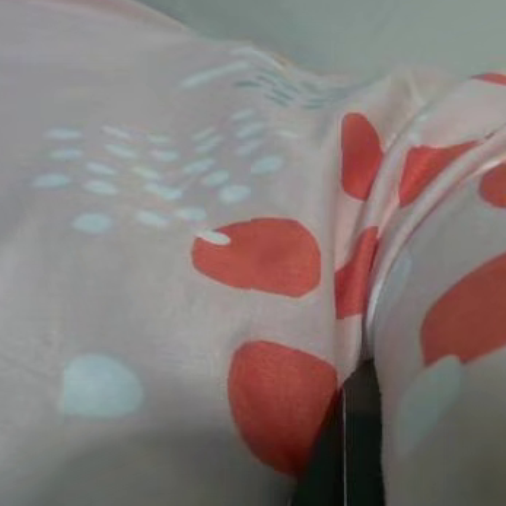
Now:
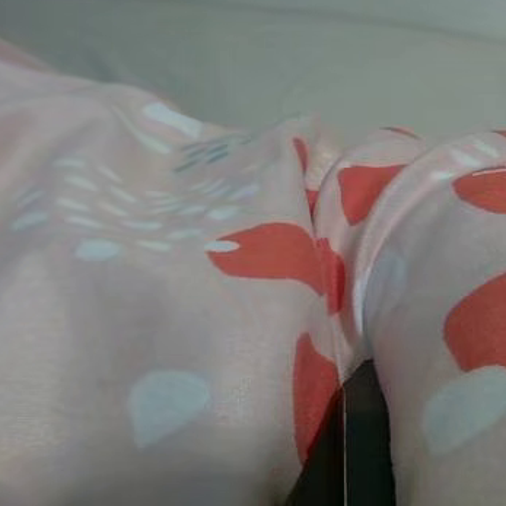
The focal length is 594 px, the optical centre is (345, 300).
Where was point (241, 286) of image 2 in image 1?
moved
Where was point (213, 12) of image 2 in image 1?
out of view
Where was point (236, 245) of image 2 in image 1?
moved
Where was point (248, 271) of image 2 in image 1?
moved
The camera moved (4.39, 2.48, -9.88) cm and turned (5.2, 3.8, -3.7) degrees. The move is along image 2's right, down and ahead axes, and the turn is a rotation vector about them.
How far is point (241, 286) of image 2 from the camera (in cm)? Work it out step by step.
Same point in image 1: it moved, so can't triangulate
Depth ≈ 9.5 cm
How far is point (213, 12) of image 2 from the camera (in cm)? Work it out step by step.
Same point in image 1: out of view, so can't triangulate
Depth ≈ 89.2 cm
